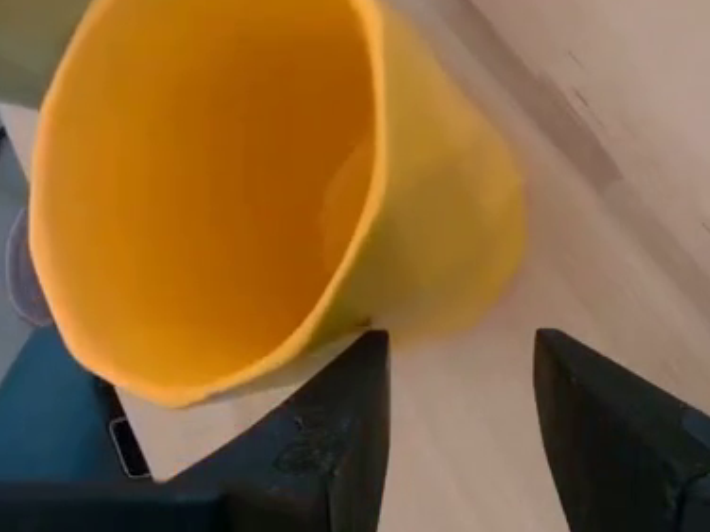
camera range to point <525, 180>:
13 inches
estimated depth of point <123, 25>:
5 inches
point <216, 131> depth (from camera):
6 inches
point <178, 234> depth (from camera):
6 inches
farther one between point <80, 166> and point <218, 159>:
Point <218, 159>
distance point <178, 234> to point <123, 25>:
2 inches
